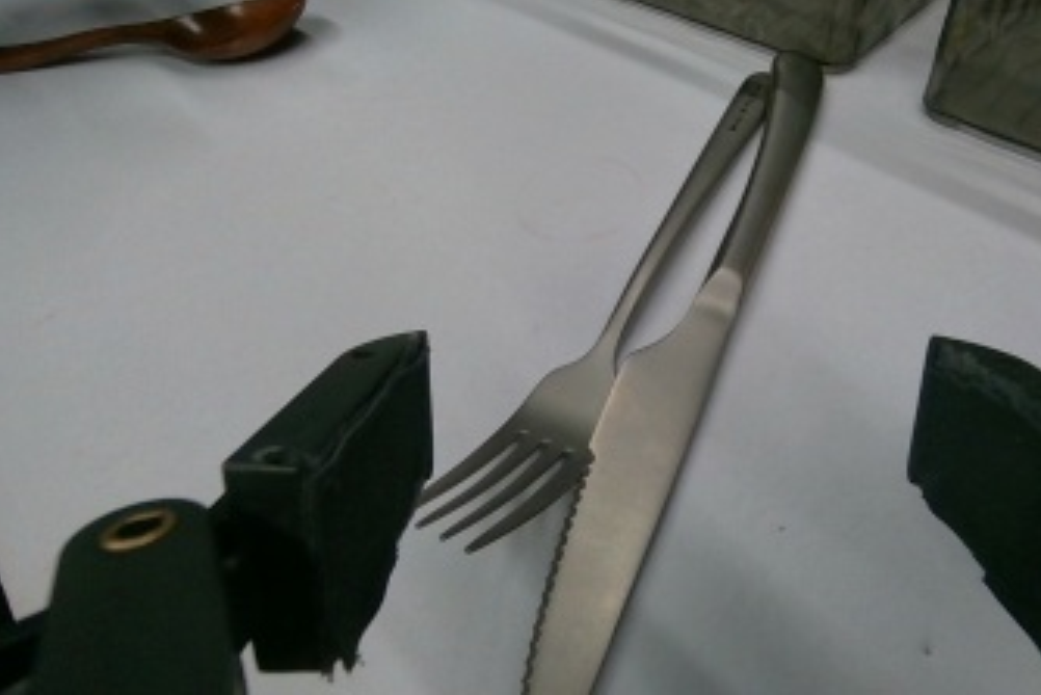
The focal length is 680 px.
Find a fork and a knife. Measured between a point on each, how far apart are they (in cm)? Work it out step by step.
Fork: pixel (537, 444), depth ≈ 15.4 cm
Knife: pixel (665, 375), depth ≈ 16.3 cm
Difference in the image plane ≈ 3.3 cm
Depth difference = 16.3 - 15.4 = 0.9 cm
Total distance = √(difference in the image plane² + depth difference²) = √(3.3² + 0.9²) = 3.4 cm
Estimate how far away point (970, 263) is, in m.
0.174
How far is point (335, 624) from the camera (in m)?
0.068
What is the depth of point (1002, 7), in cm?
17.8
